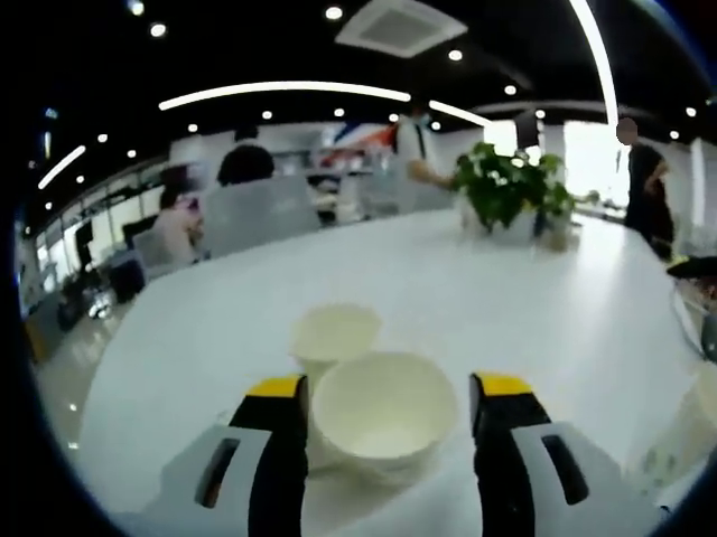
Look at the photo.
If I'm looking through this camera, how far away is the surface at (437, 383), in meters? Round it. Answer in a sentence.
Measured from the camera, the surface at (437, 383) is 0.12 meters away.
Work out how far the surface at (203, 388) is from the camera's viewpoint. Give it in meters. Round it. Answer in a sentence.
The depth of the surface at (203, 388) is 0.19 meters.
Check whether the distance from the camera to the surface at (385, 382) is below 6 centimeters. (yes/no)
no
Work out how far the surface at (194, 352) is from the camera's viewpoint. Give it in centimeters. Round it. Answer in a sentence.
The depth of the surface at (194, 352) is 25 centimeters.
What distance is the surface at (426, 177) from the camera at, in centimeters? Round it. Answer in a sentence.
The depth of the surface at (426, 177) is 129 centimeters.
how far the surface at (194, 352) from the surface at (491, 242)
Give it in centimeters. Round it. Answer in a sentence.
The direct distance between the surface at (194, 352) and the surface at (491, 242) works out to 74 centimeters.
